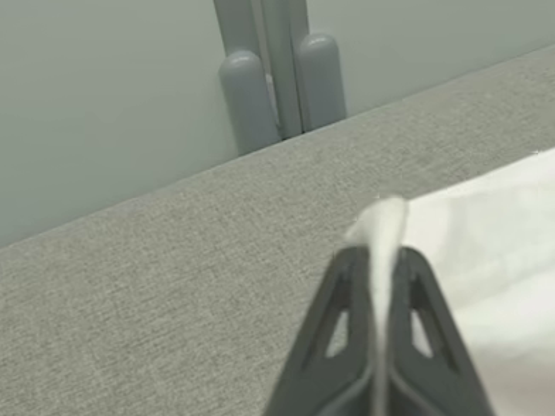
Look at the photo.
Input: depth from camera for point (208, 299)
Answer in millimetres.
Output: 271 mm.
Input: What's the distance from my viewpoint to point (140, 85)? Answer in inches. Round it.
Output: 24 in.
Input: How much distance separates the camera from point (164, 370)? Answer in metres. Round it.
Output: 0.25 m.
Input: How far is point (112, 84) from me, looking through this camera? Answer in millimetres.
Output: 602 mm.
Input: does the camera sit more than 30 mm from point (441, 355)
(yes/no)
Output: Yes.
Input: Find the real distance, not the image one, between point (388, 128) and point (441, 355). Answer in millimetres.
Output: 270 mm.
